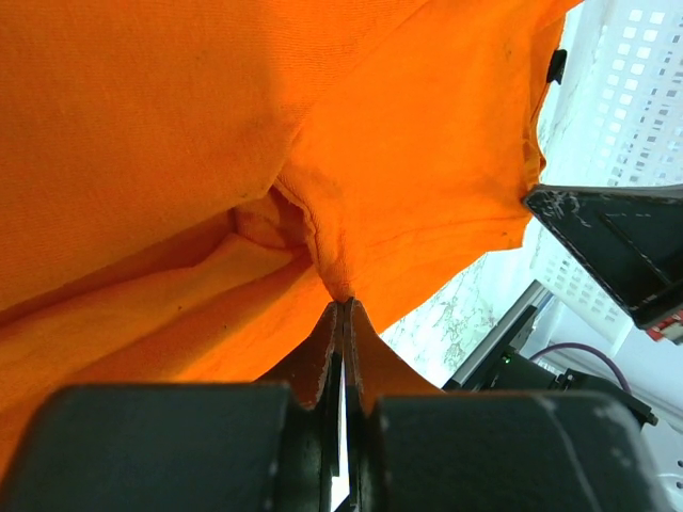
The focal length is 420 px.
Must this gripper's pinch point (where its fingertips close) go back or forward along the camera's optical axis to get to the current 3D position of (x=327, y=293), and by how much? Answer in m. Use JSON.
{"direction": "forward", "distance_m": 0.023}

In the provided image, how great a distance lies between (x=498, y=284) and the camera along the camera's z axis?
385 millimetres

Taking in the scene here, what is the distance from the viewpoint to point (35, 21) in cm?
7.0

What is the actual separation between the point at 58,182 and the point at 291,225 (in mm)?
65

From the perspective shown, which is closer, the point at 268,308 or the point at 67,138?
the point at 67,138

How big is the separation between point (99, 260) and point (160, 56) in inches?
1.82

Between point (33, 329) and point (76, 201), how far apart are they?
0.032 meters

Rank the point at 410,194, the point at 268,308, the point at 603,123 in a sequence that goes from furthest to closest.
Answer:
the point at 603,123
the point at 410,194
the point at 268,308

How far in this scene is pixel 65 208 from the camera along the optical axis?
0.278 feet

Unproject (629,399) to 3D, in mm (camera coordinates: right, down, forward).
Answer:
(278, 140, 409)

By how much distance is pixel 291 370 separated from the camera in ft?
0.279

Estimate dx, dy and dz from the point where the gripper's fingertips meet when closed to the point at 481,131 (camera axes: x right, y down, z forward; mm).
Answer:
(67, -80, 55)

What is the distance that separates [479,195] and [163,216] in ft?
0.558

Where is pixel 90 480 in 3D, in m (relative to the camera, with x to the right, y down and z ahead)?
(-0.019, 0.016, 0.030)

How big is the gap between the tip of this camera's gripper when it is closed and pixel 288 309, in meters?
0.023

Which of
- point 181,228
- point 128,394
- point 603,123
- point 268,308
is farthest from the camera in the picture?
point 603,123

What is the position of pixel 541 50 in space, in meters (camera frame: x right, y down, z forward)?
(0.103, -0.110, 0.219)

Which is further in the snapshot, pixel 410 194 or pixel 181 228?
pixel 410 194

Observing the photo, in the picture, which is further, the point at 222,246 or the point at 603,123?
the point at 603,123

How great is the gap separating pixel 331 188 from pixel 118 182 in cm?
6.9

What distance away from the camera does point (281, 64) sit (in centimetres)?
10.3

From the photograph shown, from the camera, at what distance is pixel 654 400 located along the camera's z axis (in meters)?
0.622

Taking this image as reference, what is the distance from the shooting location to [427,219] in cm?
20.1

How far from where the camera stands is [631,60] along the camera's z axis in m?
0.295

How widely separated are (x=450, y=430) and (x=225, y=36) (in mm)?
94

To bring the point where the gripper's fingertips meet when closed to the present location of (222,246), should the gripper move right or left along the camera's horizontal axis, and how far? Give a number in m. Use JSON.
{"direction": "left", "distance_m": 0.034}

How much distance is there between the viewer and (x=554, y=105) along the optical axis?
0.297m
